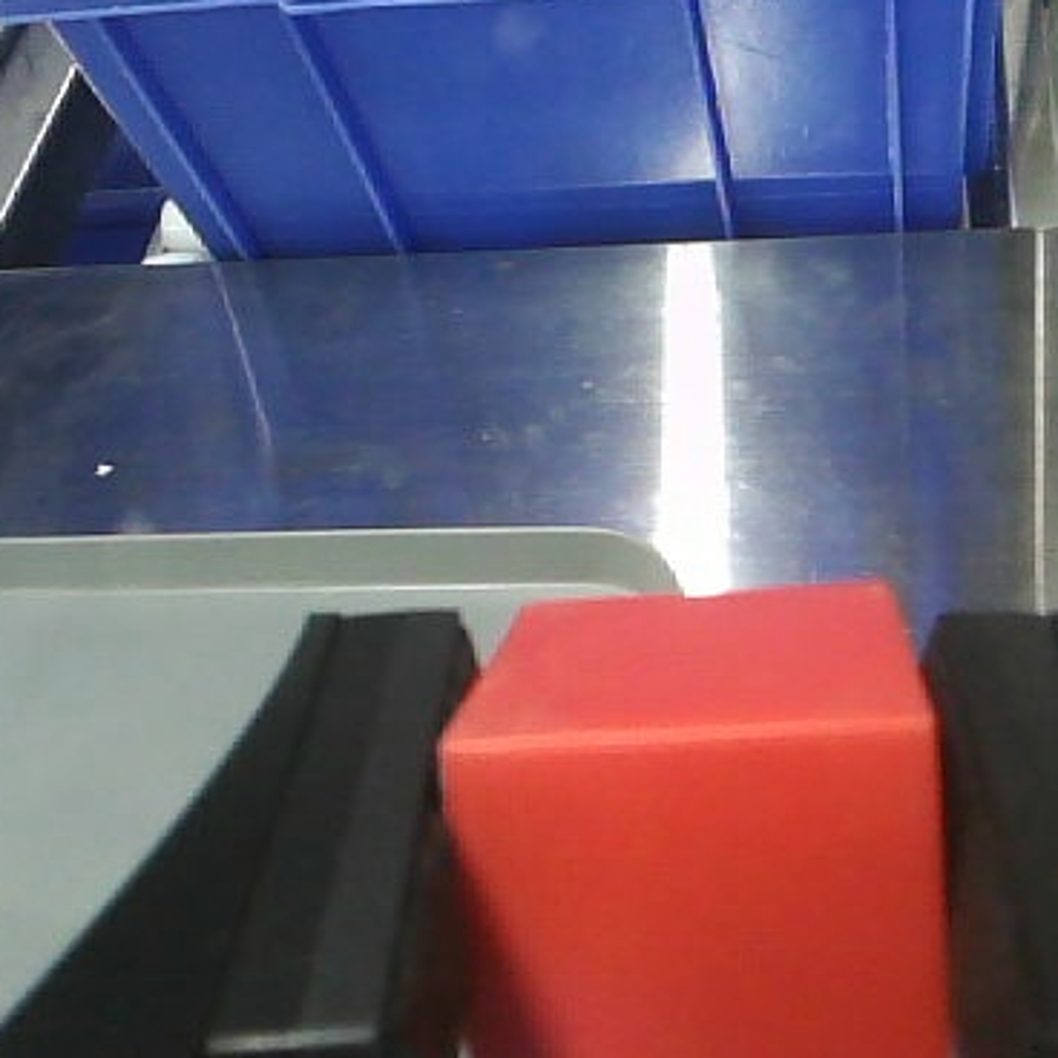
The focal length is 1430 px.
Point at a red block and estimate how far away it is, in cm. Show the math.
Position in the image: (697, 792)
Endpoints: (459, 849), (941, 822)
Size in pixels = √((941 - 459)² + (849 - 822)²) = 483 px
True size ≈ 3.2 cm
Depth = focal length × true size / size in pixels = 1430 × 3.2 / 483 = 9.5 cm
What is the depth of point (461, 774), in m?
0.094
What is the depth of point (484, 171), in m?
0.550
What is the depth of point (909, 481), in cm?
45.3
